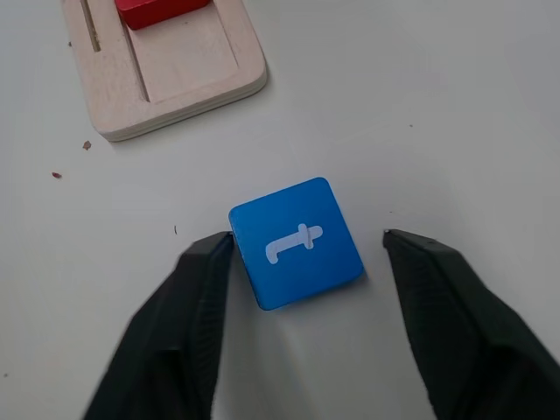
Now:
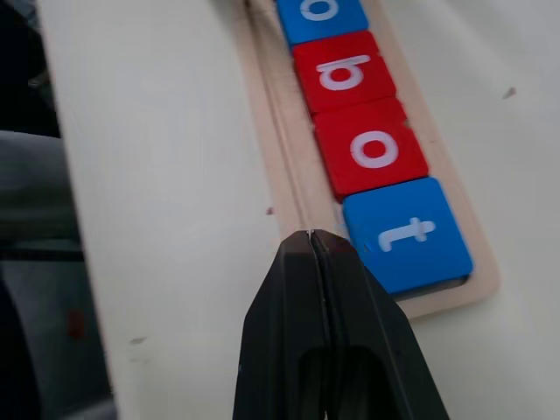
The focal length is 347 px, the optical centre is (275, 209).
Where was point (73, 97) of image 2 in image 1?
out of view
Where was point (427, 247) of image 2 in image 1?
moved
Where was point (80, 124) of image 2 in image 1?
out of view
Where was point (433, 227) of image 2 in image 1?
moved
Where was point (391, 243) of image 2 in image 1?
moved
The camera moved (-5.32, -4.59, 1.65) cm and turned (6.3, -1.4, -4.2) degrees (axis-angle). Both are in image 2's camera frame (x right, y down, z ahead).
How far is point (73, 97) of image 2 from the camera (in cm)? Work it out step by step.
Same point in image 1: out of view, so can't triangulate
Estimated depth: about 15.9 cm
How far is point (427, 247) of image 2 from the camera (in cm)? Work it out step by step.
Same point in image 1: it moved, so can't triangulate
Estimated depth: about 10.1 cm
